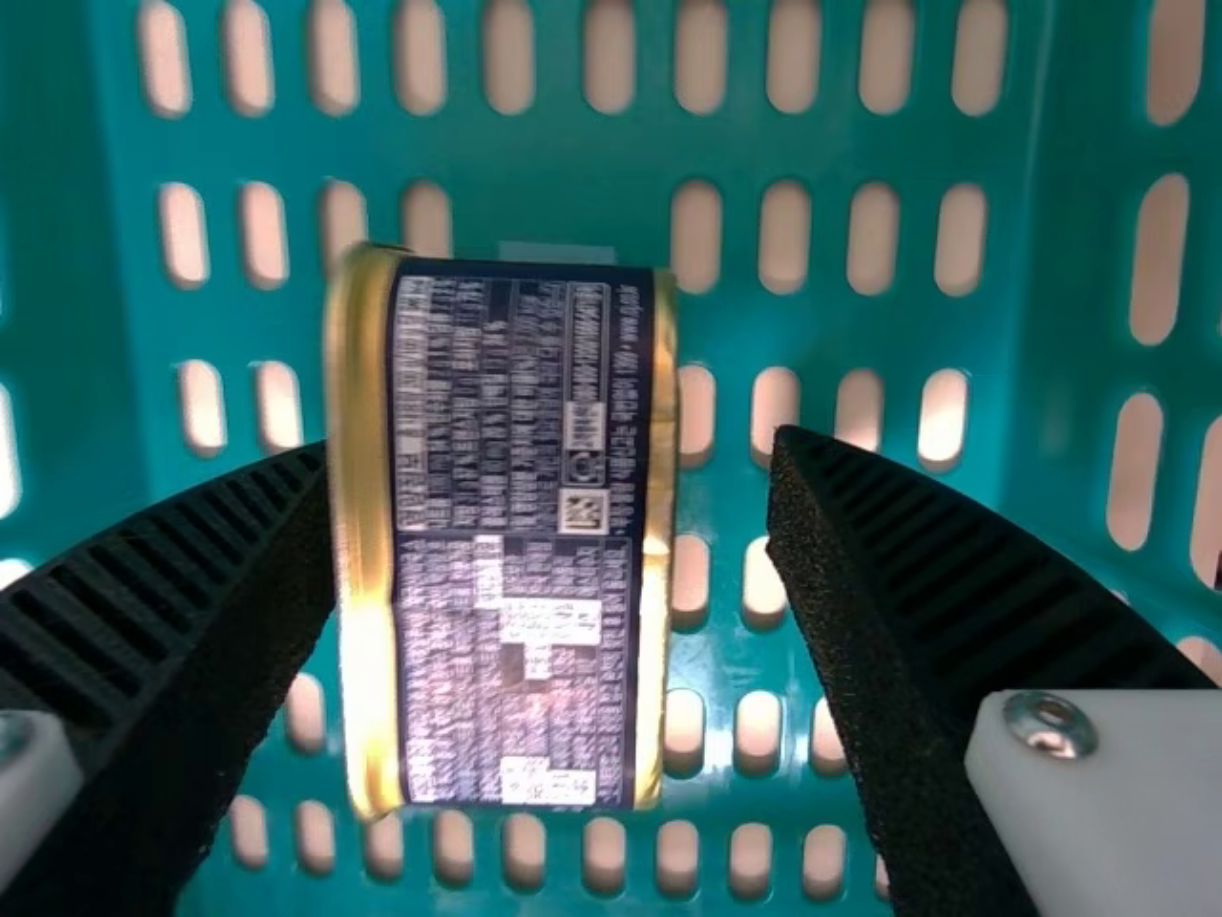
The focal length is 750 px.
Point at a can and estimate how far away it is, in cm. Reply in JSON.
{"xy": [518, 537], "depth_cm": 11.4}
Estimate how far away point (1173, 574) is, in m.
0.122
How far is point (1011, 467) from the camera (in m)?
0.160
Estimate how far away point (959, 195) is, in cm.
15.3
